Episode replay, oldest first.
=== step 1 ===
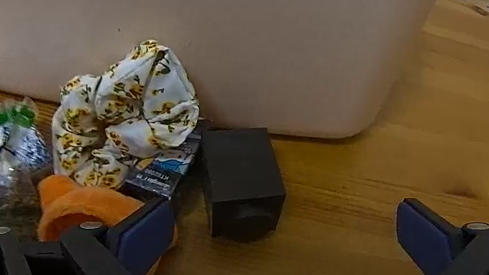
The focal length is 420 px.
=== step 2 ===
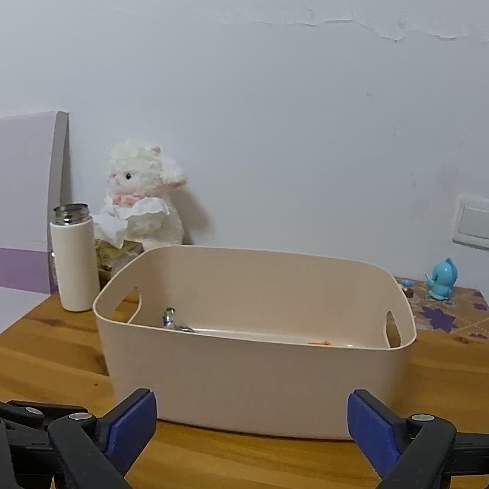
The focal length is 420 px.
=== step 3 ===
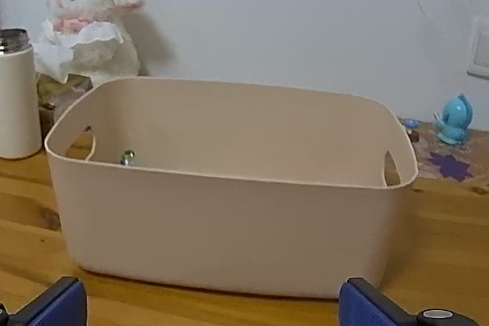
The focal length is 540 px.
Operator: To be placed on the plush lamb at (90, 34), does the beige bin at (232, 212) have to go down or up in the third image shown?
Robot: up
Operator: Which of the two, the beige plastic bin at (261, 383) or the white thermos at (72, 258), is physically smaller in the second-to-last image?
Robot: the white thermos
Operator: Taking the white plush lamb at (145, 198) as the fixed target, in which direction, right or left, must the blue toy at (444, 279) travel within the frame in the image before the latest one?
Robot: left
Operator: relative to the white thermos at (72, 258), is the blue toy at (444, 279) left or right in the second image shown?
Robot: right
